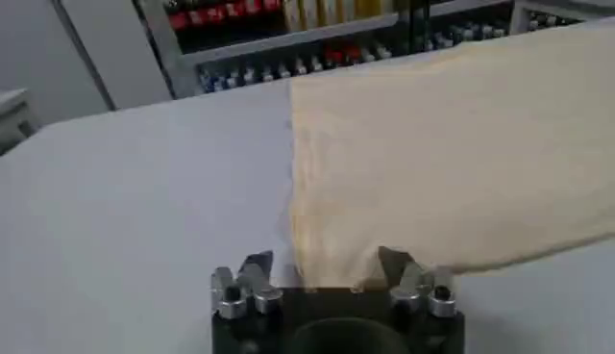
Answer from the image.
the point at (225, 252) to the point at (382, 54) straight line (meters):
1.281
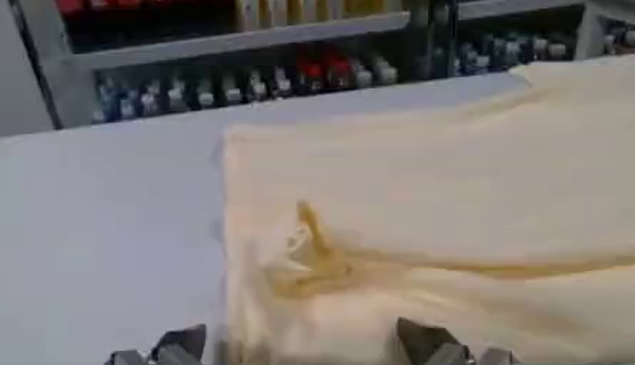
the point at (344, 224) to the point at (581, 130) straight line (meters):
0.244
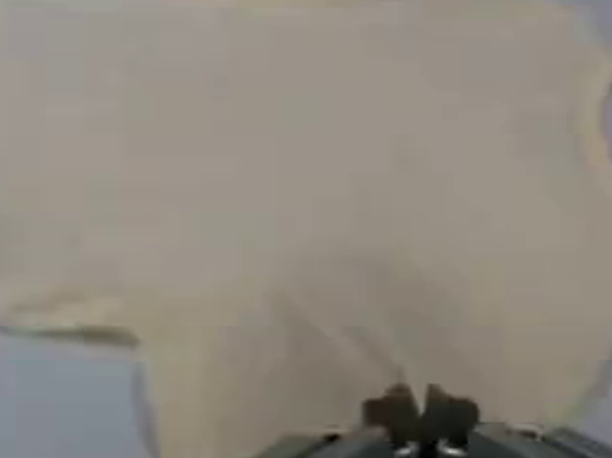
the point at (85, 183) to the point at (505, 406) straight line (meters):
0.262
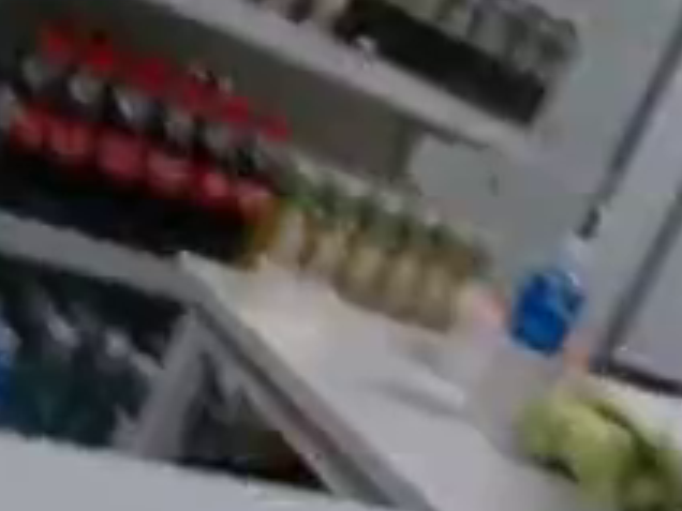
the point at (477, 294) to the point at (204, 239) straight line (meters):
0.399
